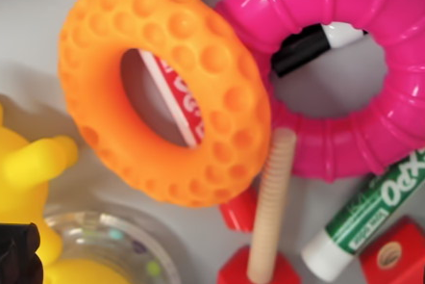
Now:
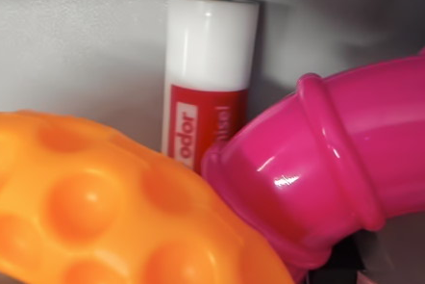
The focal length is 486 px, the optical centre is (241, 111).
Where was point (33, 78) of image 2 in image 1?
hidden
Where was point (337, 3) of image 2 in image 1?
out of view
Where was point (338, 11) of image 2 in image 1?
out of view
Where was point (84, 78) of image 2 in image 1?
hidden
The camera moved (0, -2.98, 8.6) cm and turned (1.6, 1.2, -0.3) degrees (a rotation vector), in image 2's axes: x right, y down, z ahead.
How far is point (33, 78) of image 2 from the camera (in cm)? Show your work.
Same point in image 1: hidden, so can't triangulate
Depth by eye ≈ 11.2 cm
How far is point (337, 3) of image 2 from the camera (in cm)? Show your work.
Same point in image 1: out of view, so can't triangulate
Depth by eye ≈ 10.6 cm
